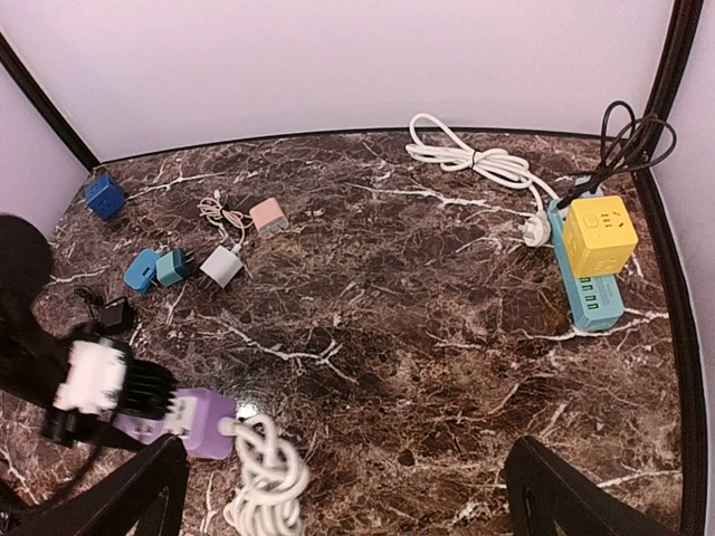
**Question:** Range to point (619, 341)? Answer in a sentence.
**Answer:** The range from the camera to point (619, 341) is 13.1 inches.

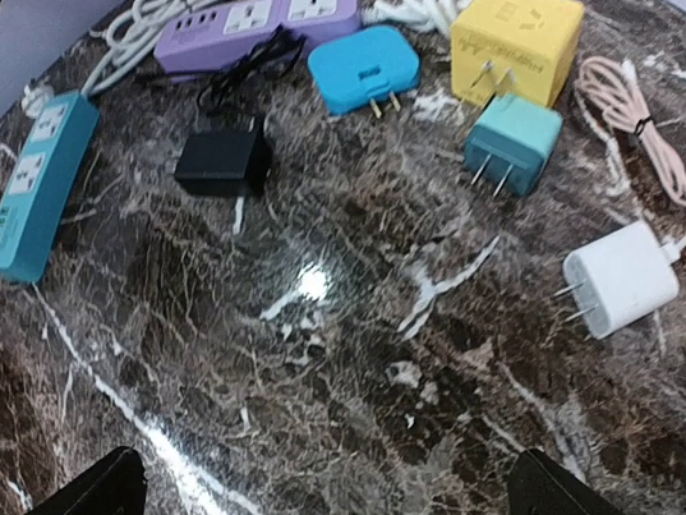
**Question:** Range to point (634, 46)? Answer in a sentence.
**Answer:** The range from the camera to point (634, 46) is 9.7 inches.

